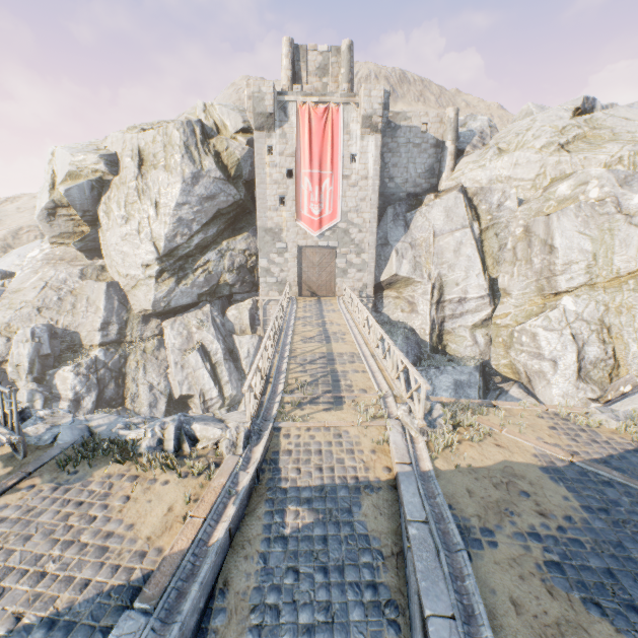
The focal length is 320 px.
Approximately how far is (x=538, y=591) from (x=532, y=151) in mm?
26790

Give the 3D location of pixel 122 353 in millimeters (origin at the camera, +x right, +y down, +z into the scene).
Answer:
(-14630, 2564, 24284)

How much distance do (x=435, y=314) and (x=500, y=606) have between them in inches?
828

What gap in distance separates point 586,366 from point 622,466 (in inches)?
509

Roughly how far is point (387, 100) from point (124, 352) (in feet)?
86.4

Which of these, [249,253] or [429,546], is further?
[249,253]

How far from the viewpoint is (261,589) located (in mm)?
5069

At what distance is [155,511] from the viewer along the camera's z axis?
18.9ft

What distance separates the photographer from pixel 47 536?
5.30 metres

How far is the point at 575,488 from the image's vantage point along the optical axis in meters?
6.38

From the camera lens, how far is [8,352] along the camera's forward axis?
23.0 metres

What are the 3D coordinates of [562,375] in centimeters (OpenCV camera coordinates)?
(1345, 313, 1782)

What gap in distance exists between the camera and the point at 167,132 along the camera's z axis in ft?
80.4

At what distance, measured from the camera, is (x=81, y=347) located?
23.9 metres

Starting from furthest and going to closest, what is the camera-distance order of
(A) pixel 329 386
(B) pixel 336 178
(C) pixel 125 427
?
(B) pixel 336 178 > (A) pixel 329 386 > (C) pixel 125 427

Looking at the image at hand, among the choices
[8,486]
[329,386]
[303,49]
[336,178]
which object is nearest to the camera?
[8,486]

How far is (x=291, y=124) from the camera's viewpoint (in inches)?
898

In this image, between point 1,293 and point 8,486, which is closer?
point 8,486

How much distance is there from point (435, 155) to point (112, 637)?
30722 millimetres

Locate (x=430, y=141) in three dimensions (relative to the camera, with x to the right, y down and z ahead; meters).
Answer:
(9.03, -14.34, 26.12)

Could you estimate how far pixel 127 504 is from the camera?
592 centimetres

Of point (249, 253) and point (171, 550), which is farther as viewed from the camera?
point (249, 253)

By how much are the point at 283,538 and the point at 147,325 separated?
23945 mm
